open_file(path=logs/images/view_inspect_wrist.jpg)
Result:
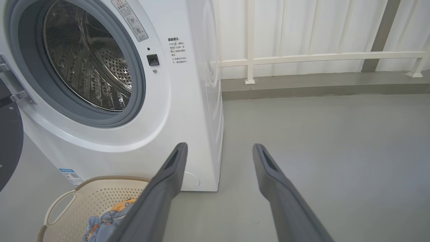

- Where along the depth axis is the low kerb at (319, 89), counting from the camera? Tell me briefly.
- 105.6 cm, roughly.
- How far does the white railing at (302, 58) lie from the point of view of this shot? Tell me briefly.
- That's 105.7 cm.
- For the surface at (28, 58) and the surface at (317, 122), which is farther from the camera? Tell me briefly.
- The surface at (317, 122), I'd say.
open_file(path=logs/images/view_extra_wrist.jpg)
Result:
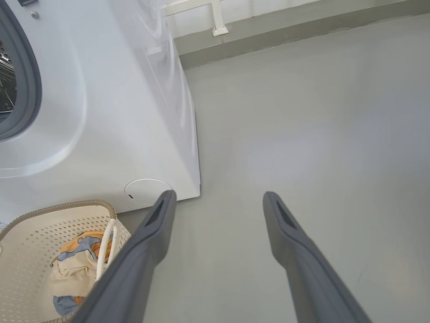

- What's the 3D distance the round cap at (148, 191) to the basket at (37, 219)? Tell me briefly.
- 24.3 cm or so.
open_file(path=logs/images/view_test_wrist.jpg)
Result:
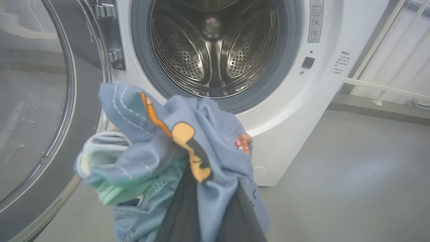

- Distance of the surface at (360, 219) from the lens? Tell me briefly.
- Estimated at 55.8 cm.
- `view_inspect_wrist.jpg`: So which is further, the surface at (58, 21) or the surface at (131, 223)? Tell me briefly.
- The surface at (58, 21) is further away.
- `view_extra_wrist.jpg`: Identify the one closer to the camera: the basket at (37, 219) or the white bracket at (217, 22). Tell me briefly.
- That would be the basket.
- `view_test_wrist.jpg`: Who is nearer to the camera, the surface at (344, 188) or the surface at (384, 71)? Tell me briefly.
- It's the surface at (344, 188).
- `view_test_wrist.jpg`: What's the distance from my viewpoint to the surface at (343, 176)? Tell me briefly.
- The camera is 71.9 cm from the surface at (343, 176).
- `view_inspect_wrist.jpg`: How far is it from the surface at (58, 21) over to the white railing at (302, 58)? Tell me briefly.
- Roughly 117.5 cm in a straight line.
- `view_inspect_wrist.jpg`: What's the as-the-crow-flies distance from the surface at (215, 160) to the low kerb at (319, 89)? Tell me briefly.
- Approximately 92.6 cm.
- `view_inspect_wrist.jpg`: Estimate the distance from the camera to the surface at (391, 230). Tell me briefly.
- Maybe 40.8 cm.
